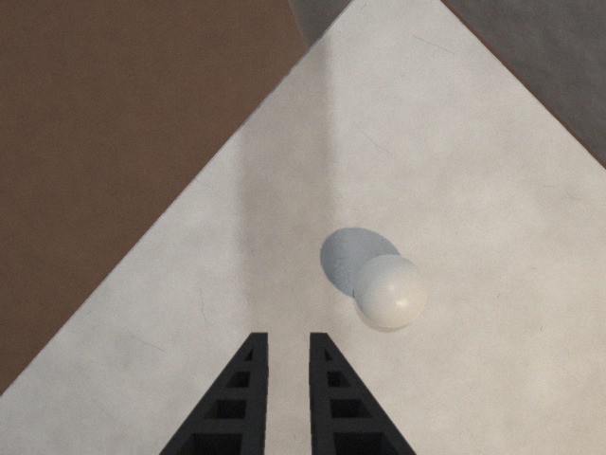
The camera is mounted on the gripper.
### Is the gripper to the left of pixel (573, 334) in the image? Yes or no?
Yes.

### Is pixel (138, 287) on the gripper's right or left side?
Left.

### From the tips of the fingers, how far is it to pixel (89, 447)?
About 422 millimetres.

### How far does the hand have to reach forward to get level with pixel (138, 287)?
About 248 millimetres.

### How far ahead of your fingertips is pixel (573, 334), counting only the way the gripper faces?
About 198 millimetres.

